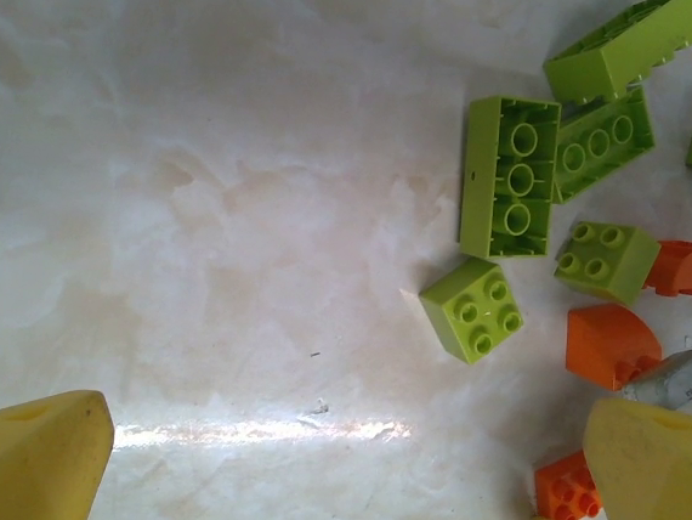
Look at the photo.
Would turning the camera right reduce the error in centring the small green lego at pixel 511,131?
Yes.

If the camera swivels sideways, in which direction, right or left, is the long green brick at pixel 608,136 lost before it is ever centred?
Left.

Which side of the long green brick at pixel 608,136 needs a block so the small green brick at pixel 470,306 can't slide sideways into it, right or left, from the camera's view?
Left.

If the photo were mistakenly rotated 180 degrees and then flipped left-to-right, which side of centre would the small green brick at pixel 470,306 be on, right or left?
Right.

Which side edge, left or right, would the small green lego at pixel 511,131 leave the frame through if it took the shortest horizontal path out?
Right.

